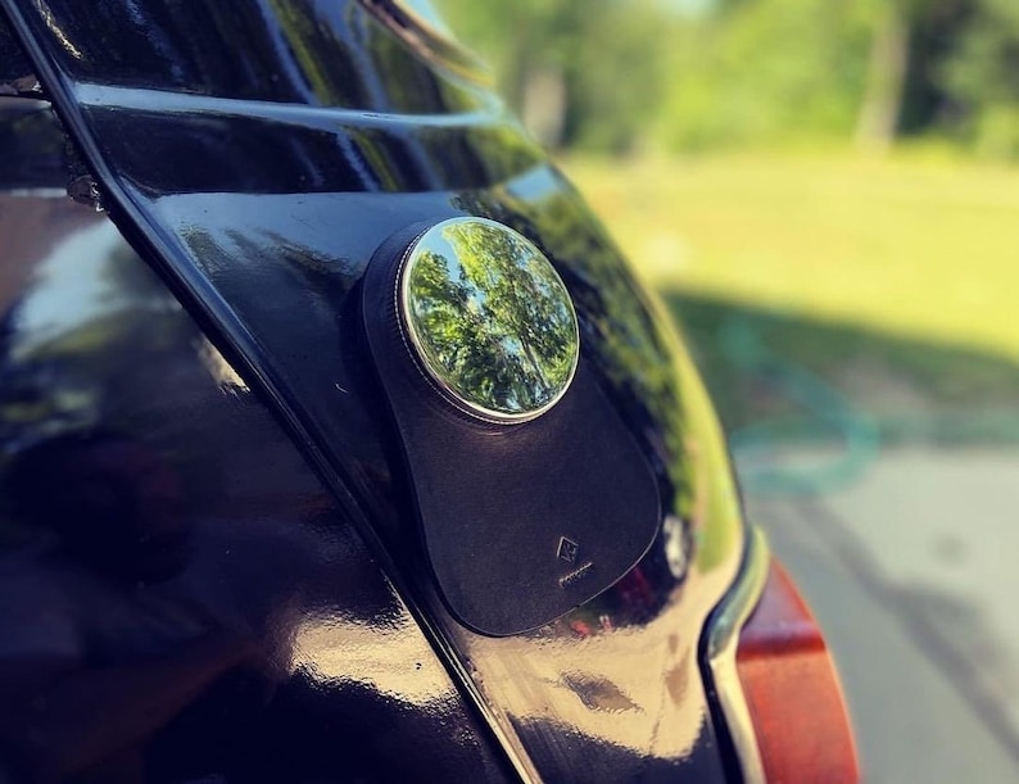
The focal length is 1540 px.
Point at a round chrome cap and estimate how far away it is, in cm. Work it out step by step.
Location: (489, 318)
Edge pixels: (433, 226), (543, 411)
Apparent span = √((543 − 433)² + (411 − 226)²) = 215 px
Actual span ≈ 7.8 cm
Distance = focal length × actual span / apparent span = 1540 × 7.8 / 215 = 55.9 cm
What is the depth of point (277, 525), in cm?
56.2
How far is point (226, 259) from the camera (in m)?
0.549
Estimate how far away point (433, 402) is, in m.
0.547
